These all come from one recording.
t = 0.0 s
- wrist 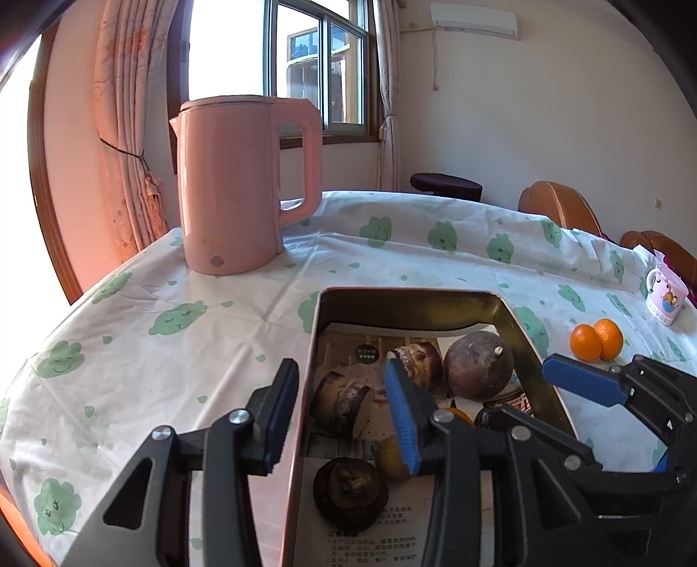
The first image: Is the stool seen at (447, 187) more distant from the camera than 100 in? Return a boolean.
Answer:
false
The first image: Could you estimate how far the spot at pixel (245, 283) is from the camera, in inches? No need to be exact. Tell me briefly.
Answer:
Roughly 11 in from the viewpoint.
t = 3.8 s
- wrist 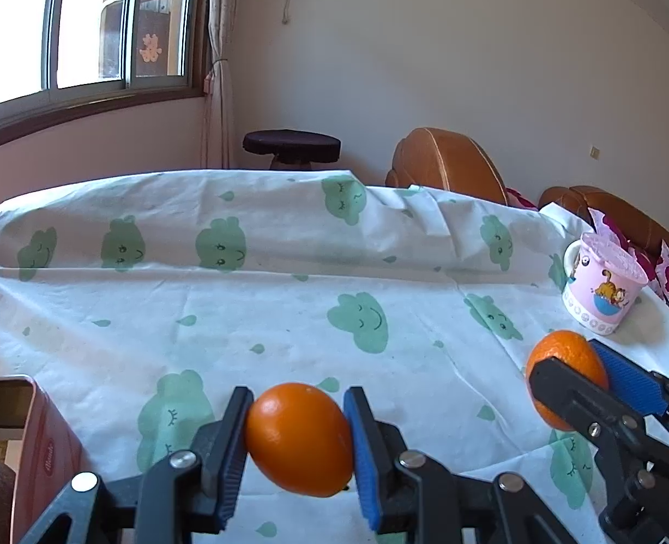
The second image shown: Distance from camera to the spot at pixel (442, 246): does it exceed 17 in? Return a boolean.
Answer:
false
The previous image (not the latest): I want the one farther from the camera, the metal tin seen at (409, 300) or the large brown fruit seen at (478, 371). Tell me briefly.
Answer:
It's the metal tin.
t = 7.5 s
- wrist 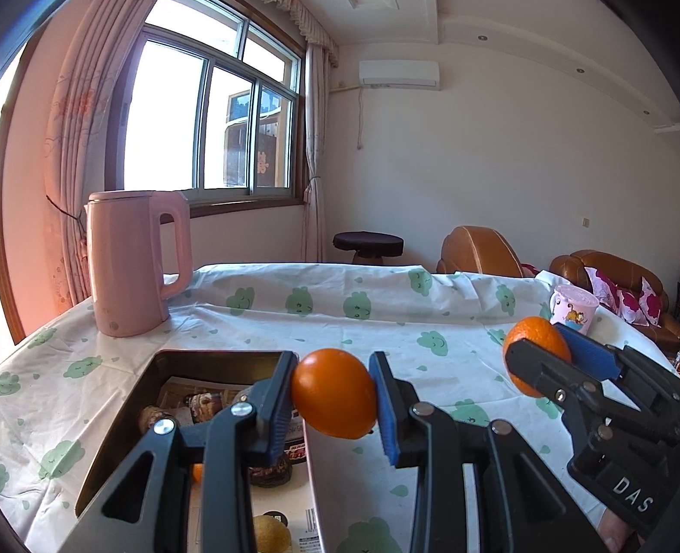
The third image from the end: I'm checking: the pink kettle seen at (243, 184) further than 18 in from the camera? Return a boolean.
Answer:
false
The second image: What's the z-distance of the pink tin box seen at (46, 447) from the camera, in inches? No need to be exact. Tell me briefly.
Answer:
About 3 in.
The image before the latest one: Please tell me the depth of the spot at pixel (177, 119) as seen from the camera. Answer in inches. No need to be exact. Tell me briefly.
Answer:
Around 66 in.
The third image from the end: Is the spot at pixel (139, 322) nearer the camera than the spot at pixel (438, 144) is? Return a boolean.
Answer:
true
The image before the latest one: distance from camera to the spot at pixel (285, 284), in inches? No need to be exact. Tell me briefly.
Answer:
I'd estimate 10 in.
